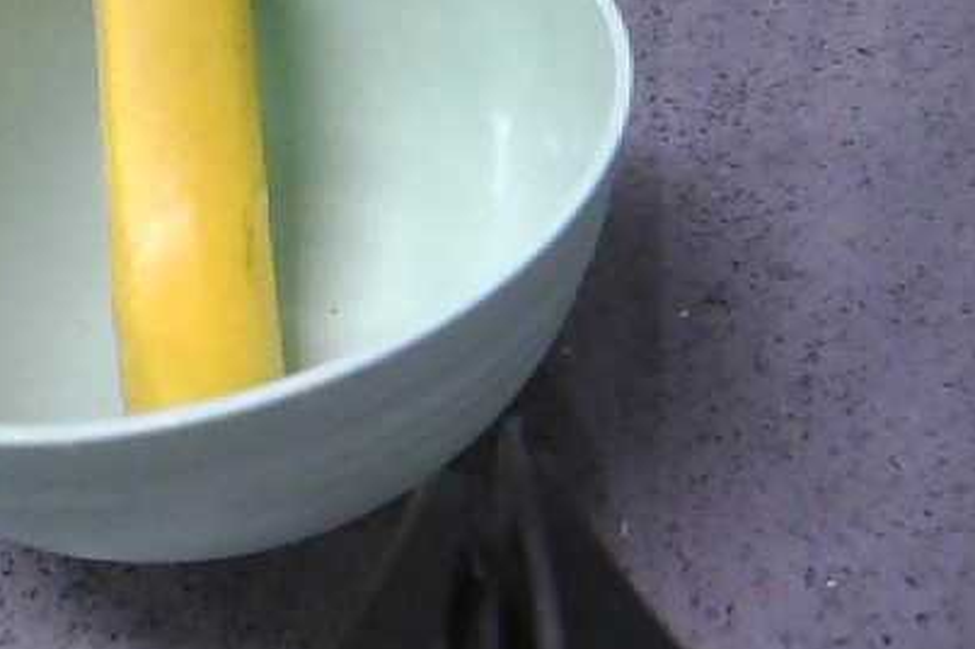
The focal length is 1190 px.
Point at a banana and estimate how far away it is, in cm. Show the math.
Location: (197, 316)
Edge pixels: (103, 94), (255, 81)
Apparent size = sqrt((255 - 103)**2 + (94 - 81)**2) = 153 px
Actual size ~ 3.7 cm
Depth = focal length * actual size / apparent size = 1190 * 3.7 / 153 = 28.8 cm
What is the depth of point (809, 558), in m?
0.270
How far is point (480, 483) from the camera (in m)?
0.291
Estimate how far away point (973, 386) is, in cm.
30.2
